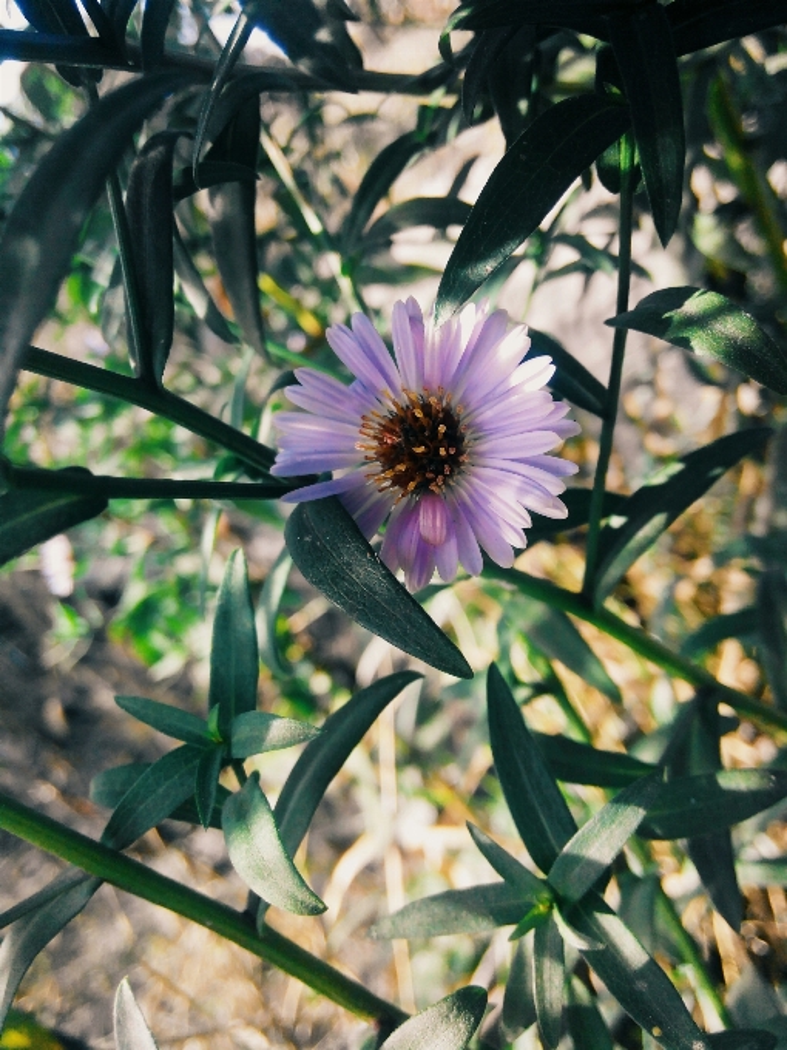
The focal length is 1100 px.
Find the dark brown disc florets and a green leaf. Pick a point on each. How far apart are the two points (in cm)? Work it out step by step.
Dark brown disc florets: at (415, 442), depth ≈ 12.5 cm
Green leaf: at (239, 224), depth ≈ 13.6 cm
Offset across the image ≈ 3.5 cm
Depth offset = 13.6 - 12.5 = 1.1 cm
Straight-line distance = √(offset across the image² + depth offset²) = √(3.5² + 1.1²) = 3.7 cm
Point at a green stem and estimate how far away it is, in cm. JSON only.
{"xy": [613, 368], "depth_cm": 11.8}
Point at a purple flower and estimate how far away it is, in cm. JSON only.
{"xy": [432, 437], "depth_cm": 12.4}
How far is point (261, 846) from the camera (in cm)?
10.9
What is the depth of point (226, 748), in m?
0.123
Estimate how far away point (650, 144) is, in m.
0.101
